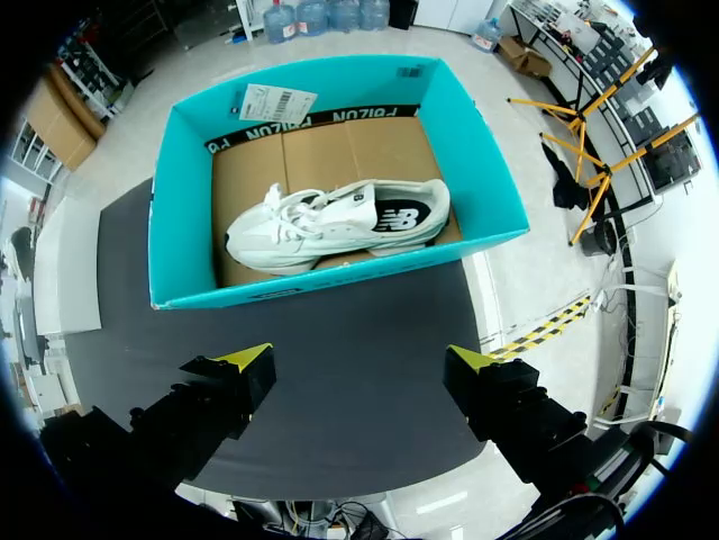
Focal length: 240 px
Measure the surface at [517, 163] to the surface at [530, 212], straight line. Round it. about 14 inches
Measure the surface at [253, 321] to the surface at [253, 98], straight line. Round it. about 13 inches
Measure the surface at [415, 183] to the surface at [473, 258], straight line. Round it. about 41 inches
Depth estimate for the surface at [415, 183], please. Round it. about 11 inches
Could you check if the surface at [253, 98] is closer to the camera than 4 inches? (yes/no) no
Compare the depth of the surface at [517, 163] and the surface at [440, 401]; which is closer to the camera? the surface at [440, 401]
